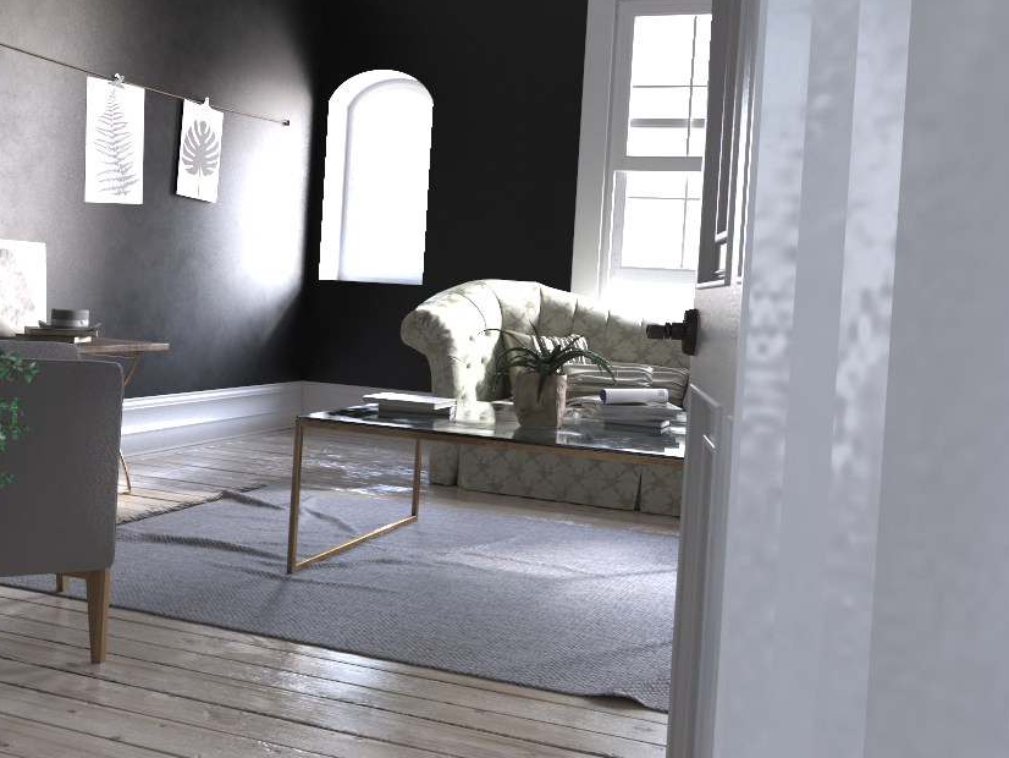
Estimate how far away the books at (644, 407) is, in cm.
423.5
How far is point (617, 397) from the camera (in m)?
4.199
